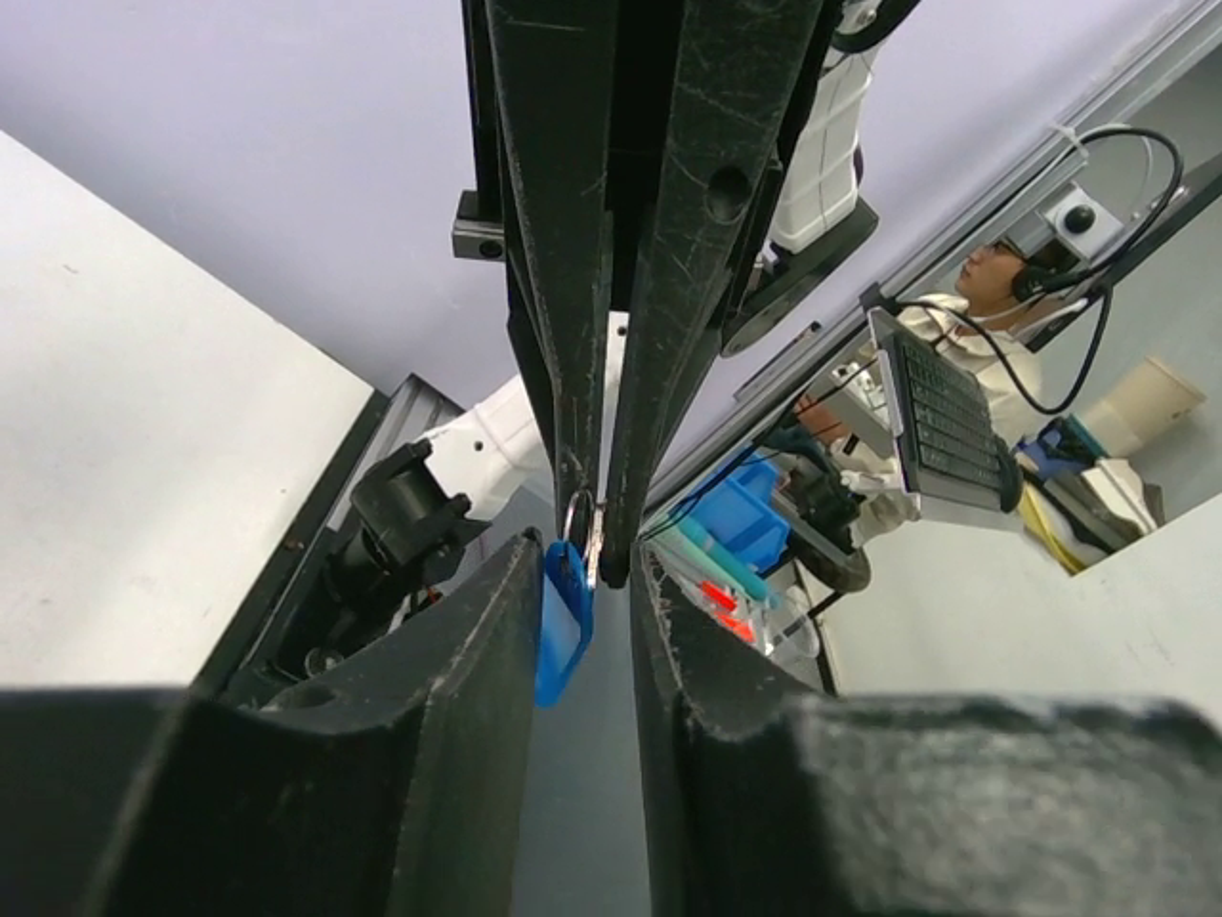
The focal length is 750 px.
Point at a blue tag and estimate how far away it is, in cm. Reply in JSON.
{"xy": [566, 631], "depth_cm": 14.3}
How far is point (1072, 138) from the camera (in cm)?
61.2
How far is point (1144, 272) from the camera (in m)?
3.075
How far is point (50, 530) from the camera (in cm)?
45.7
